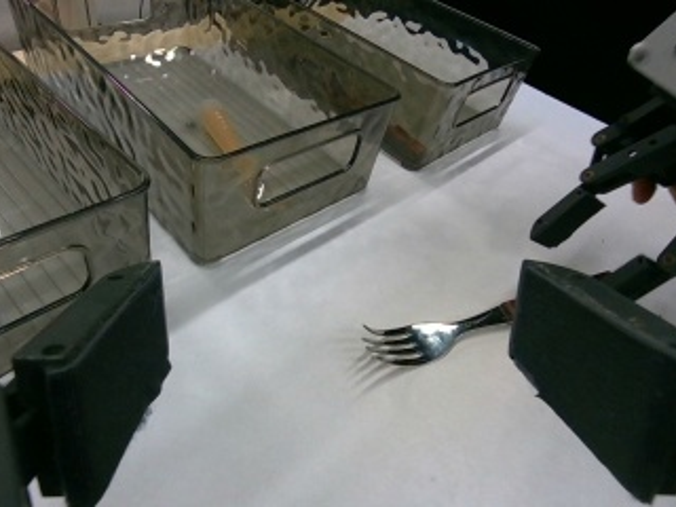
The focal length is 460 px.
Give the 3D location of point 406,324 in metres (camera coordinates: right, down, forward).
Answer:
(0.039, 0.041, 0.267)

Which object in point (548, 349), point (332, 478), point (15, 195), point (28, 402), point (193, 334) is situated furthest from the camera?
point (15, 195)

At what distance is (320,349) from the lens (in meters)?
0.242

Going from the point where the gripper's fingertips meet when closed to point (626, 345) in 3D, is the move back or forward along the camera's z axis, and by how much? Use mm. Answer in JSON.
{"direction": "back", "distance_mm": 41}

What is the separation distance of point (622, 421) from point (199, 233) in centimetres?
21.1

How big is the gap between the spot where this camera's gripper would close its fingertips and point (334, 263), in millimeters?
174

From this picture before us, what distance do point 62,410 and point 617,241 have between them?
1.316 ft

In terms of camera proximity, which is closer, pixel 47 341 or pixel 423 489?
pixel 47 341

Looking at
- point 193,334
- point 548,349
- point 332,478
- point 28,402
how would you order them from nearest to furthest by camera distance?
point 28,402 < point 548,349 < point 332,478 < point 193,334

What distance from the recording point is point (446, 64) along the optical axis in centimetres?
47.7

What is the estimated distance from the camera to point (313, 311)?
25.9 cm

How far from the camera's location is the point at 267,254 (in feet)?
0.919

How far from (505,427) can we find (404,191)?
18.6 centimetres

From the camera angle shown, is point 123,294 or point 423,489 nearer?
point 123,294

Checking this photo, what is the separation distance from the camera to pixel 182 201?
240mm

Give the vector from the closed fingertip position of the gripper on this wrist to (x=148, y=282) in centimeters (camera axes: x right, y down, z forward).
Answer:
(-3.8, -0.2, -2.6)

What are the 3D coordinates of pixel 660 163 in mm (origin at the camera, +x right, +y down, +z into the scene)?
(169, -47, 253)

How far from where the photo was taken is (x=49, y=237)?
0.164m

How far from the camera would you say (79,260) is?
24.1 centimetres

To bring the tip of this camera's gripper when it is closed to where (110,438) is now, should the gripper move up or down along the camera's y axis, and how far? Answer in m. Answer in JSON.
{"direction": "down", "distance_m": 0.022}

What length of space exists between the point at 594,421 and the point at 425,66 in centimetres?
47.5

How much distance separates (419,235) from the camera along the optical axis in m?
0.324

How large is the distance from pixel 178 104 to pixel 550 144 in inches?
13.84

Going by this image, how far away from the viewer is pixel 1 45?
23.9 cm

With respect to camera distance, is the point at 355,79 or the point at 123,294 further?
the point at 355,79

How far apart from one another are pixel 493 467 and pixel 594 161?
7.25 inches

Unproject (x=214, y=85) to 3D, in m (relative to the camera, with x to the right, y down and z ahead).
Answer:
(-0.112, -0.151, 0.406)
